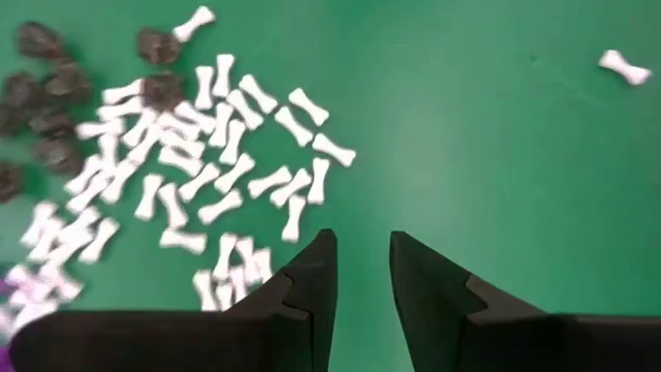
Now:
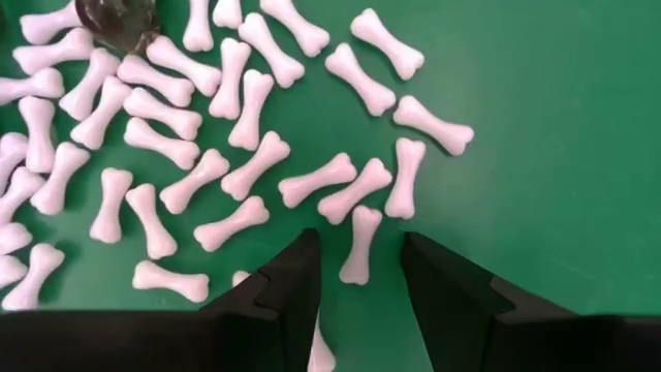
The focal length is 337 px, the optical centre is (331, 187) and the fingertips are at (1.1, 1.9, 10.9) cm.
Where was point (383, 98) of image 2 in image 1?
[307, 136]
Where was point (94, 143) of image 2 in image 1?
[141, 161]
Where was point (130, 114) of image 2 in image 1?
[162, 144]
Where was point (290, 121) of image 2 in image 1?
[255, 148]
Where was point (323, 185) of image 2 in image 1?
[272, 184]
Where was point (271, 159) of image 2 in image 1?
[244, 170]
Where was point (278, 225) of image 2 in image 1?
[247, 208]
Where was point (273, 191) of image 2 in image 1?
[244, 188]
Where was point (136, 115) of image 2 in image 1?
[166, 144]
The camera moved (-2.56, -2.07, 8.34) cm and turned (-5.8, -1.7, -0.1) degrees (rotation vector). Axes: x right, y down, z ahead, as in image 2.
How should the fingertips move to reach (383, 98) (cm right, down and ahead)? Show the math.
In image 1: (307, 136)
Lens distortion: small
Without the rotation = (307, 136) rotated by (5.8, 1.7, 0.1) degrees = (317, 101)
Parallax in x = 317 - 383 = -66 px
Pixels from centre = 317 - 331 = -14 px
Depth = (focal length × move right - pixels from centre × move ahead) / parallax = (337 × (-2.56) - (-14) × 8.34) / (-66) = (-862.72 - (-116.76)) / (-66) = -745.96 / (-66) = 11.3 cm
Right of the camera = (x - centre x) × depth / focal length = (383 - 331) × 11.3 / 337 = 1.7 cm
Down from the camera = (y - centre y) × depth / focal length = (98 - 187) × 11.3 / 337 = -3.0 cm
From the fingertips = (right, down, depth) - fingertips = (1.7, -3.0, 11.3) - (1.1, 1.9, 10.9) = (0.6, -4.9, 0.4) cm
Would the fingertips close on that exact spot? no
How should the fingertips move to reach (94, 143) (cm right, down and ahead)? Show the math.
In image 1: (141, 161)
Lens distortion: small
Without the rotation = (141, 161) rotated by (5.8, 1.7, 0.1) degrees = (152, 127)
Parallax in x = 152 - 94 = 58 px
Pixels from centre = 152 - 331 = -179 px
Depth = (focal length × move right - pixels from centre × move ahead) / parallax = (337 × (-2.56) - (-179) × 8.34) / 58 = (-862.72 - (-1492.86)) / 58 = 630.14 / 58 = 10.9 cm
Right of the camera = (x - centre x) × depth / focal length = (94 - 331) × 10.9 / 337 = -7.7 cm
Down from the camera = (y - centre y) × depth / focal length = (143 - 187) × 10.9 / 337 = -1.4 cm
From the fingertips = (right, down, depth) - fingertips = (-7.7, -1.4, 10.9) - (1.1, 1.9, 10.9) = (-8.8, -3.3, 0.0) cm
Would the fingertips close on that exact spot? no
